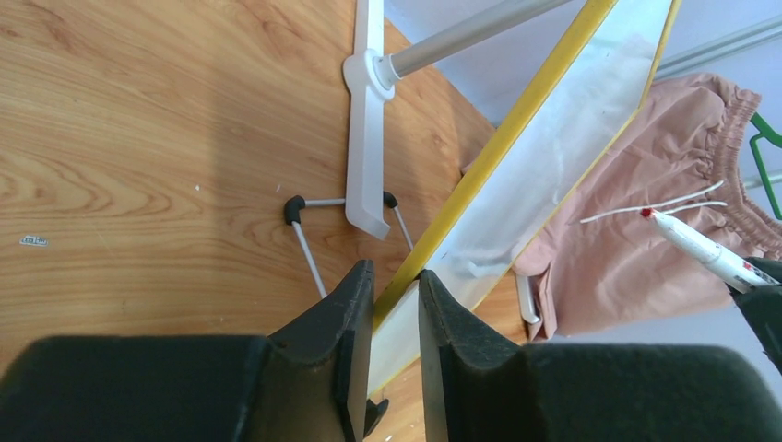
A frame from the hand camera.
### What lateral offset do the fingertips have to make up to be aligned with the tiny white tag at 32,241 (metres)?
Left by 0.149 m.

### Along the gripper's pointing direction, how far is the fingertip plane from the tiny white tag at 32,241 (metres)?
0.014 m.

